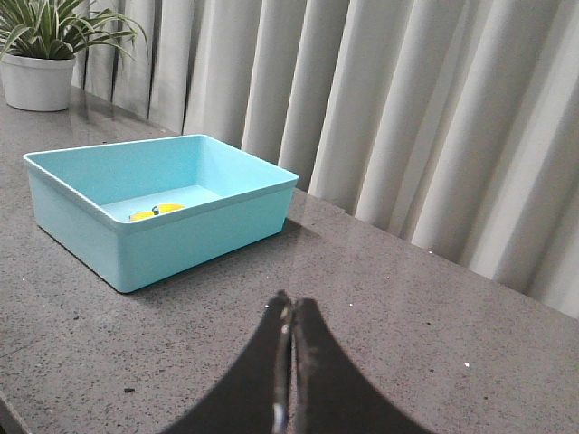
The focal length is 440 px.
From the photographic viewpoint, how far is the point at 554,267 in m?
0.704

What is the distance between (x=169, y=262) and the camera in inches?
21.93

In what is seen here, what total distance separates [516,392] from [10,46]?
46.15 inches

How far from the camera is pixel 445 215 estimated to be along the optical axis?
2.493 feet

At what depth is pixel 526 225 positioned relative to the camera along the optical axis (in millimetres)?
689

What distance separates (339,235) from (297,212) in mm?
102

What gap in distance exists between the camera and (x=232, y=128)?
104.9cm

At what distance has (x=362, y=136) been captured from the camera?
2.765 feet

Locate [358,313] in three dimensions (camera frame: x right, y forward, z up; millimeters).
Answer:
(85, 578, -138)

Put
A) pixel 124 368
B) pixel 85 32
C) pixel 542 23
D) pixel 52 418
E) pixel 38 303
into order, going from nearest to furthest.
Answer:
1. pixel 52 418
2. pixel 124 368
3. pixel 38 303
4. pixel 542 23
5. pixel 85 32

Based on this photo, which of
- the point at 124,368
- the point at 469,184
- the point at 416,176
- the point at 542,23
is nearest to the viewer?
the point at 124,368

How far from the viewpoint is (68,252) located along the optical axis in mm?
580

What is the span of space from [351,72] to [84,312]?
1.910 feet

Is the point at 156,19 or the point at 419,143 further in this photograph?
the point at 156,19

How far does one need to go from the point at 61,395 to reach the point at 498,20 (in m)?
0.708

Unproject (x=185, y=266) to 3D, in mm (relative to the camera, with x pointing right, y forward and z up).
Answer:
(-142, 582, -77)

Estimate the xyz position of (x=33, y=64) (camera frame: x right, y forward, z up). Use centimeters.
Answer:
(-61.2, 105.1, 33.6)

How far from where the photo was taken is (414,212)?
81.2 centimetres

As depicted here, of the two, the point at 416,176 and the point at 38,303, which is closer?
the point at 38,303

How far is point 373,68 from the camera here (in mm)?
798

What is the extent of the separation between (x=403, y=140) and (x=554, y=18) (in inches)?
10.88

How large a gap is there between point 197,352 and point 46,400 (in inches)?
5.45

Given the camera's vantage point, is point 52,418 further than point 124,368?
No
